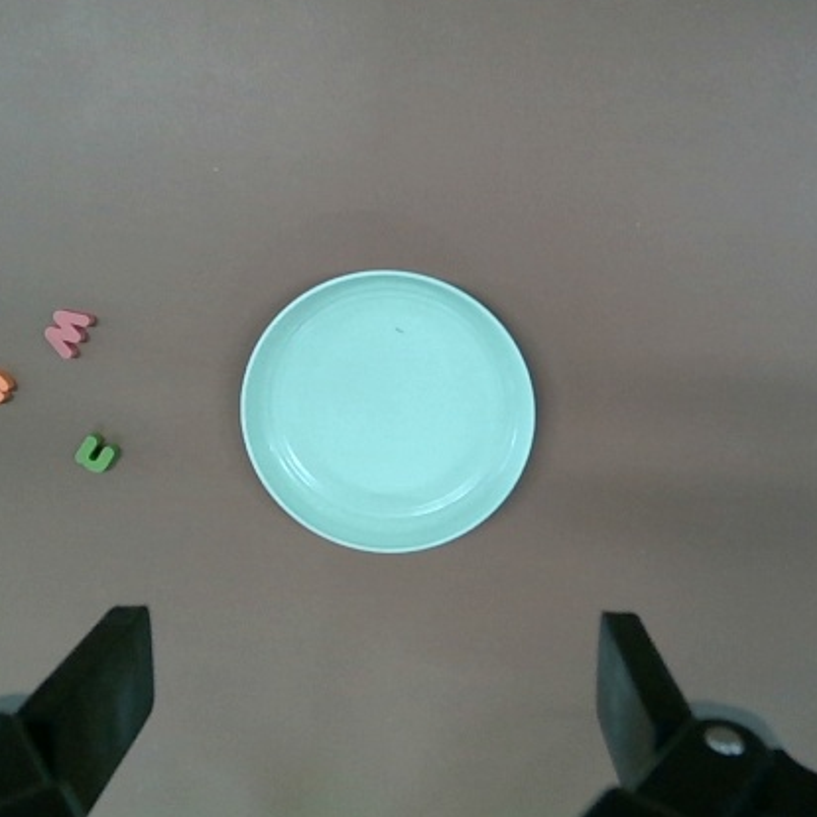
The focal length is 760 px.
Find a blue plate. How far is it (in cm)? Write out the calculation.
Location: (390, 408)
Opposite edges: (241, 412), (534, 412)
Span in pixels = 534 - 241 = 293 px
True span ≈ 19.8 cm
Depth = focal length × true span / span in pixels = 760 × 19.8 / 293 = 51.4 cm
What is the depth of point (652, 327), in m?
0.52
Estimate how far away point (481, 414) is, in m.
0.53
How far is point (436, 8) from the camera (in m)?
0.48
